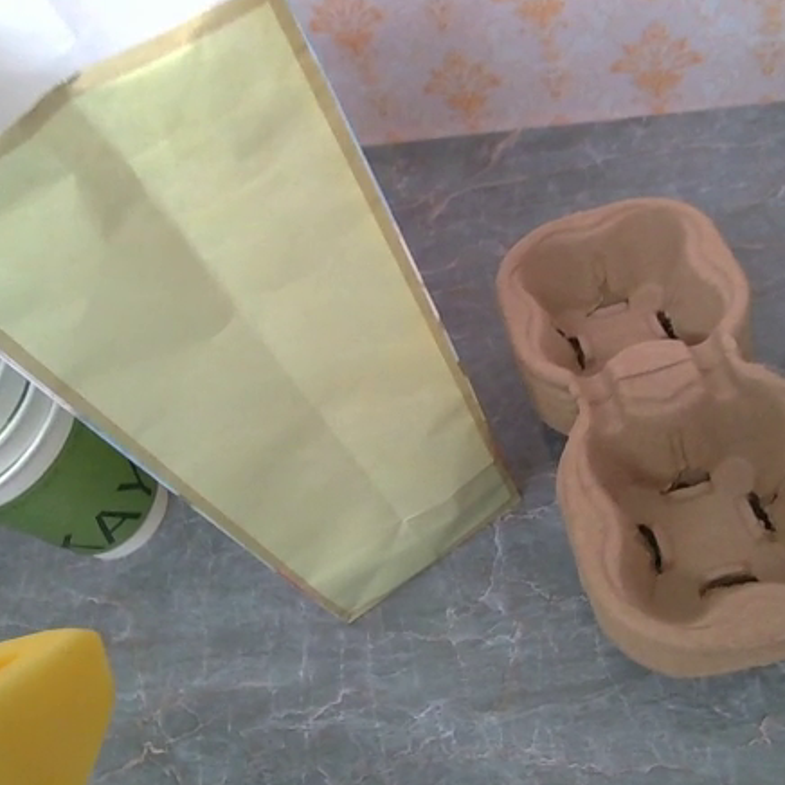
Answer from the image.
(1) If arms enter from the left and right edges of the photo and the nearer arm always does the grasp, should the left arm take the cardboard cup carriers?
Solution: No
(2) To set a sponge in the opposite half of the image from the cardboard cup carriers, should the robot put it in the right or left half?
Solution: Left
